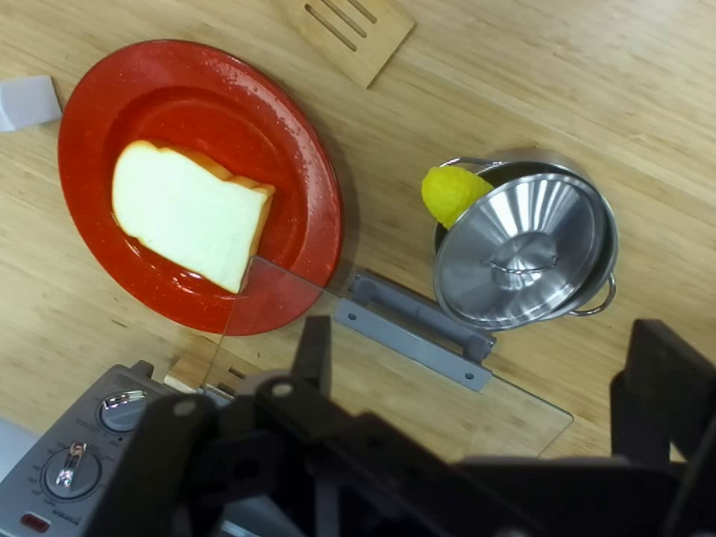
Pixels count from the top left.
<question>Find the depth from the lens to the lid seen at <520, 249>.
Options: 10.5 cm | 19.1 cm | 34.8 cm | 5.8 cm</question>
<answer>34.8 cm</answer>
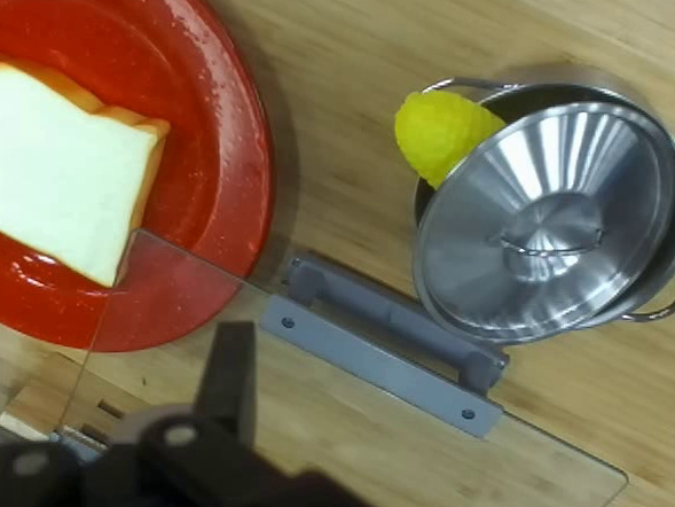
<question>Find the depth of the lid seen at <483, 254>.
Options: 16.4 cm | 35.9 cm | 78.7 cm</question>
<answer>35.9 cm</answer>
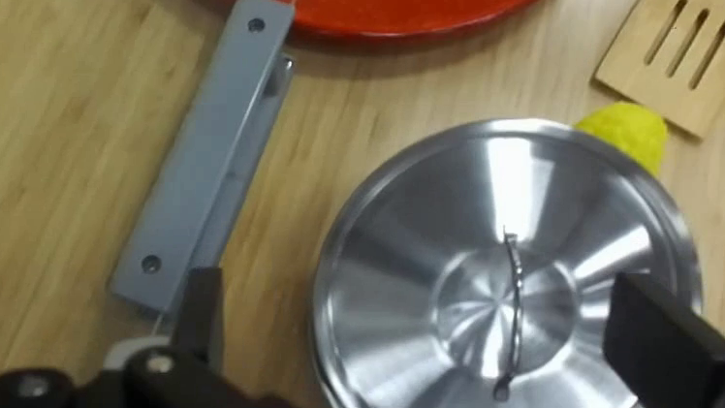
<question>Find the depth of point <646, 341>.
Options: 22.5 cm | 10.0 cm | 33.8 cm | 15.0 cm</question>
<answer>15.0 cm</answer>
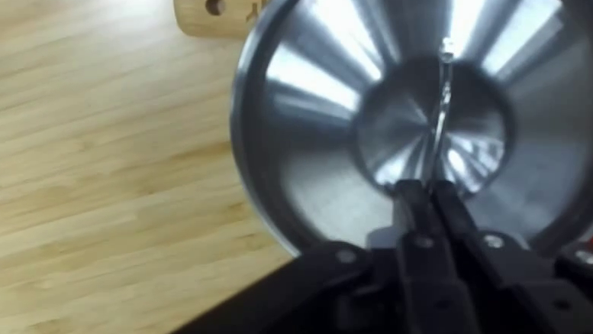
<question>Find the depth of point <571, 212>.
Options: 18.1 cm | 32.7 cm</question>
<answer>18.1 cm</answer>
